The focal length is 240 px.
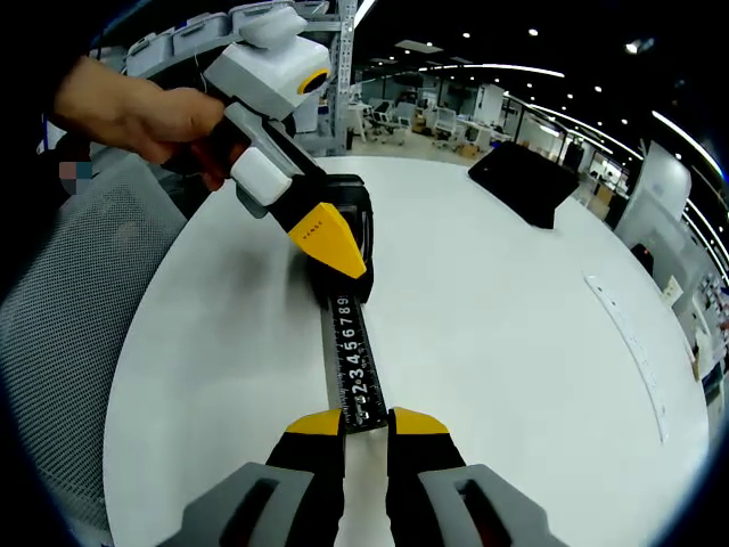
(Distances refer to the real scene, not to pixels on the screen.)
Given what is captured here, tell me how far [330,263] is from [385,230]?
15.2cm

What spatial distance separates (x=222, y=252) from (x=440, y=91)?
570.5 centimetres

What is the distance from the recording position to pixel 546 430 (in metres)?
0.123

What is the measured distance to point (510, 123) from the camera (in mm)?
3534

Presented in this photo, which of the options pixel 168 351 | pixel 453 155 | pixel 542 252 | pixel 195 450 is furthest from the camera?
pixel 453 155

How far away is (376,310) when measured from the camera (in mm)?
192

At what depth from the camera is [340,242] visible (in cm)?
13.2

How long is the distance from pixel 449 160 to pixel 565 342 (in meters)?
3.535

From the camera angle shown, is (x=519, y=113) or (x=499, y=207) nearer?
(x=499, y=207)

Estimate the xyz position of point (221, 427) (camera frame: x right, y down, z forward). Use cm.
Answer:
(-9.2, 8.8, 11.5)

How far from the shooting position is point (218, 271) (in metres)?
0.210

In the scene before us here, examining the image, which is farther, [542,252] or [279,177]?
[542,252]

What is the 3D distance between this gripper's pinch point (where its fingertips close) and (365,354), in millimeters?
27

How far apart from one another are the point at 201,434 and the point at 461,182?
0.545m

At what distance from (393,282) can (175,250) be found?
0.268m

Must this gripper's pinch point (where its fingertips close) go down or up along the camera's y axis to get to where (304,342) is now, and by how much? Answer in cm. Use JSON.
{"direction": "up", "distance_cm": 2.4}

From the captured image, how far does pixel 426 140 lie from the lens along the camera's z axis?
3.733 meters

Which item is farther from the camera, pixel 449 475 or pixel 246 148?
pixel 246 148

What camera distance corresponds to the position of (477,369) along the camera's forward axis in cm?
16.0

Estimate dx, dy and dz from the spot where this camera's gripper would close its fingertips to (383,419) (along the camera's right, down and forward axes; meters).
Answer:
(0.004, 0.004, -0.016)

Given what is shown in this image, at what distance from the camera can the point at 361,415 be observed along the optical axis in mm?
109

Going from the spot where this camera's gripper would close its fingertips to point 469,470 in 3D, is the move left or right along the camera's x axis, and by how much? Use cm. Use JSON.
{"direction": "right", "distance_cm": 2.6}

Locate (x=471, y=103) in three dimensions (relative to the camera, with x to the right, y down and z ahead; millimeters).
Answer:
(2230, -3988, 3649)

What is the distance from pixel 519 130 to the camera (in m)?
3.501

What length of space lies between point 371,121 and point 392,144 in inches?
21.06

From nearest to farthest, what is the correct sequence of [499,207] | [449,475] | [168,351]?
[449,475] < [168,351] < [499,207]

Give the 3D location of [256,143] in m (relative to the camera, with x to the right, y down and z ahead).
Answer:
(-0.060, -0.080, 0.104)
